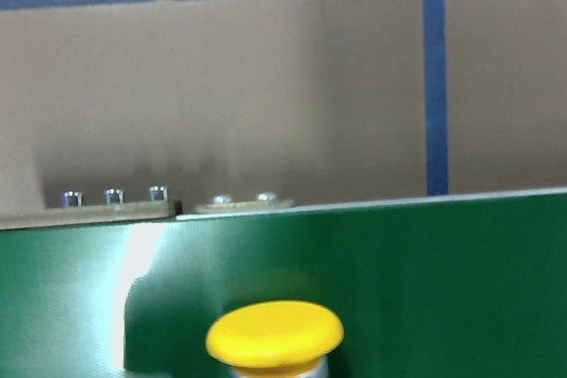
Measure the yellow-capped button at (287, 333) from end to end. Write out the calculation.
Actual size ≈ 4.3 cm
Opposite edges: (205, 338), (343, 331)
Apparent size = √((343 - 205)² + (338 - 331)²) = 138 px
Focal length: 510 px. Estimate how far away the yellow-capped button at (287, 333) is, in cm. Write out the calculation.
Distance from the camera = focal length · actual size / apparent size = 510 · 4.3 / 138 = 15.9 cm
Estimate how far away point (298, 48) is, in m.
0.225
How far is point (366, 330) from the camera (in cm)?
18.1
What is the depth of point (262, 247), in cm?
17.6
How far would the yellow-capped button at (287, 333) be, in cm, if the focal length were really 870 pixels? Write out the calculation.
Distance from the camera = focal length · actual size / apparent size = 870 · 4.3 / 138 = 27.1 cm
